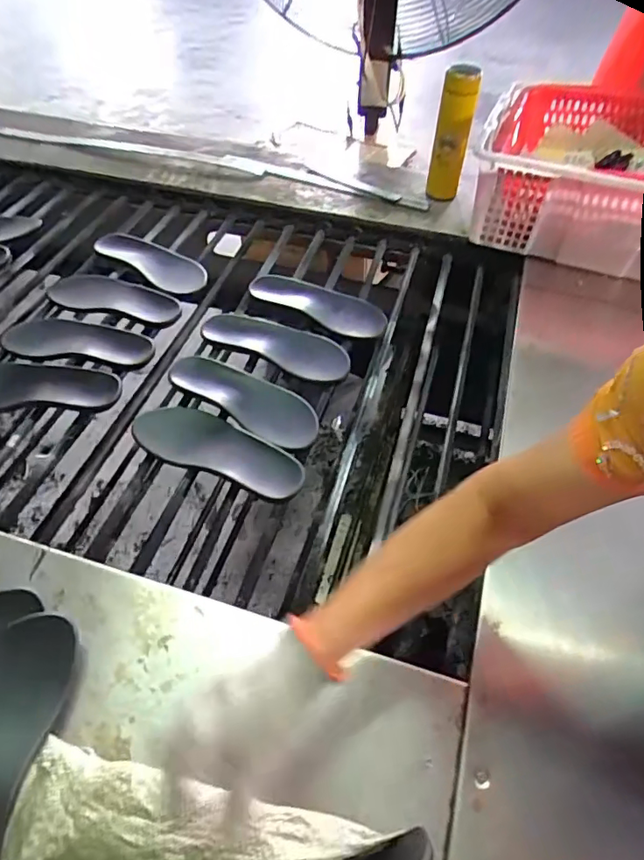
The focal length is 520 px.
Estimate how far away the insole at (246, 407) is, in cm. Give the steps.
Opposite edges: (172, 366), (316, 437)
Physical size ≈ 23.4 cm
Size in pixels = √((316 − 172)² + (437 − 366)²) = 161 px
Distance from the camera = focal length × physical size ÷ size in pixels = 520 × 23.4 ÷ 161 = 75.6 cm
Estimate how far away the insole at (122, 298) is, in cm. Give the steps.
Opposite edges: (49, 287), (181, 313)
Physical size ≈ 23.9 cm
Size in pixels = √((181 − 49)² + (313 − 287)²) = 135 px
Distance from the camera = focal length × physical size ÷ size in pixels = 520 × 23.9 ÷ 135 = 92.1 cm
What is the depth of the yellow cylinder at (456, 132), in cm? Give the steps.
Opposite edges: (465, 63), (441, 202)
Physical size ≈ 26.2 cm
Size in pixels = √((465 − 441)² + (202 − 63)²) = 141 px
Distance from the camera = focal length × physical size ÷ size in pixels = 520 × 26.2 ÷ 141 = 96.6 cm
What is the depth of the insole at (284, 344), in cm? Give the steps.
Opposite edges: (204, 323), (349, 371)
Physical size ≈ 24.4 cm
Size in pixels = √((349 − 204)² + (371 − 323)²) = 153 px
Distance from the camera = focal length × physical size ÷ size in pixels = 520 × 24.4 ÷ 153 = 82.9 cm
